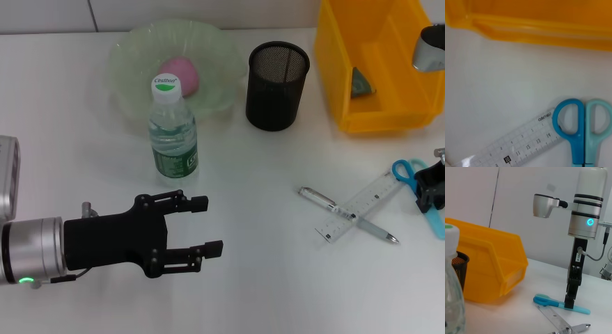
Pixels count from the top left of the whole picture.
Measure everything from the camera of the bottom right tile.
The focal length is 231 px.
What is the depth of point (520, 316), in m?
0.421
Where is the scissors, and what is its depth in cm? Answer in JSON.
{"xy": [546, 300], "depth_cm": 48.9}
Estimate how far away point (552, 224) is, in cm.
80.7
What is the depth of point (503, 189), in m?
0.807
